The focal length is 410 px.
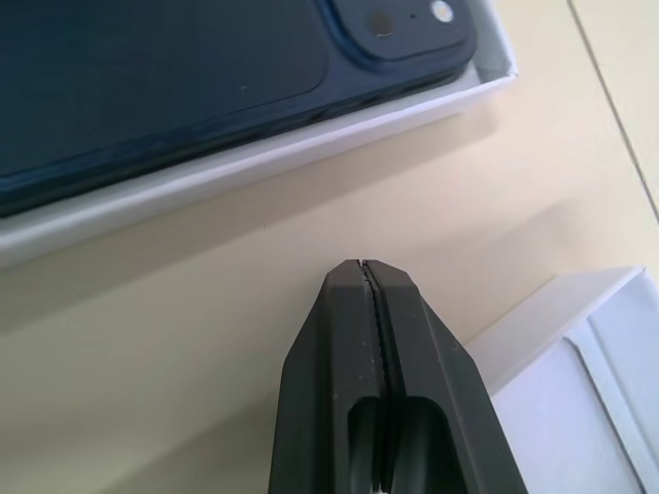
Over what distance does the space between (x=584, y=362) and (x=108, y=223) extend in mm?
128

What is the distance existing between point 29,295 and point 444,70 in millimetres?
106

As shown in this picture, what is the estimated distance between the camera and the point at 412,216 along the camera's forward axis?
0.371 ft

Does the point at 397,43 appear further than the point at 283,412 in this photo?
Yes

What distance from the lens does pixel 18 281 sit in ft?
0.26

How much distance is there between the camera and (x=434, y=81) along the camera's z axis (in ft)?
0.34

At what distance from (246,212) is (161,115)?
29 millimetres

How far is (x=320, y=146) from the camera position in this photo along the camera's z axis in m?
0.09

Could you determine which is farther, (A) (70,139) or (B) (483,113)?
(B) (483,113)

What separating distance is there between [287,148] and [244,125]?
11 millimetres

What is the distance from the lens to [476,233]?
120 millimetres

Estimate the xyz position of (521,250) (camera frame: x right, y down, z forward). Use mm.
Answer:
(62, 1, 126)

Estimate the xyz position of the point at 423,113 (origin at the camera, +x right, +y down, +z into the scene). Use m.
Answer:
(0.026, -0.035, 0.107)

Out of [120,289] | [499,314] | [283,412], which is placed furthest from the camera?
[499,314]

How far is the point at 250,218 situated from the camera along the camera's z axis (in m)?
0.10

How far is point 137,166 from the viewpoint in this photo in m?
0.07

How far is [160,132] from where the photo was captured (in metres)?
0.07

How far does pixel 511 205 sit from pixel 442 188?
0.03 meters

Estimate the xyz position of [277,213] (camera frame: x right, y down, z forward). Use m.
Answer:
(-0.011, -0.008, 0.099)

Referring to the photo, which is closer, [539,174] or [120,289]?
[120,289]

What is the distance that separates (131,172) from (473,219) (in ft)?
0.30

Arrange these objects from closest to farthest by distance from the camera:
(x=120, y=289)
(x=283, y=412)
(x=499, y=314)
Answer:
(x=283, y=412) < (x=120, y=289) < (x=499, y=314)

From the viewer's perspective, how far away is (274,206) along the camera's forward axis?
9.9 cm
